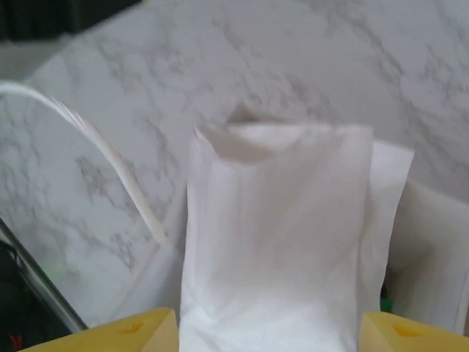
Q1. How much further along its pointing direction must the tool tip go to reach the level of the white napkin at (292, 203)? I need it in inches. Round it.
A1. 3 inches

